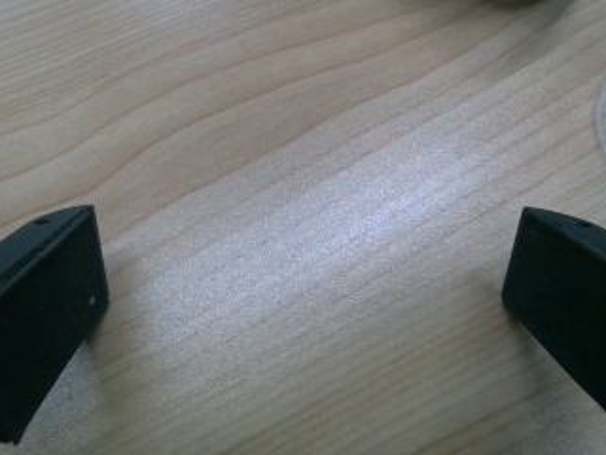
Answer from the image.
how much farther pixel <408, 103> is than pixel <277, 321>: 26 mm
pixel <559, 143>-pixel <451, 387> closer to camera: Pixel <451, 387>
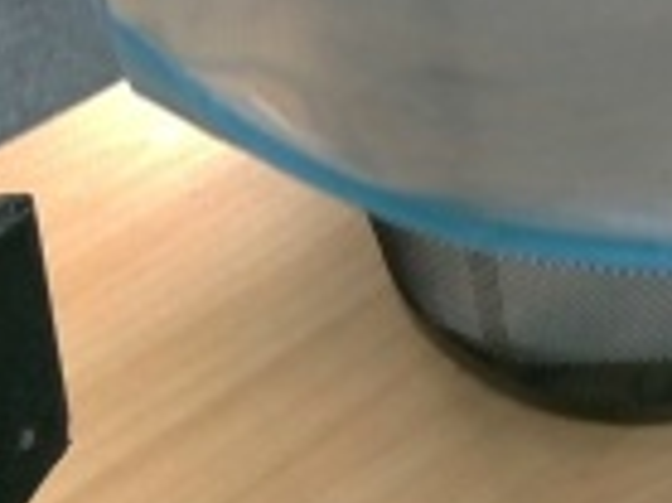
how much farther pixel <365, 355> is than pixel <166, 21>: 131 mm
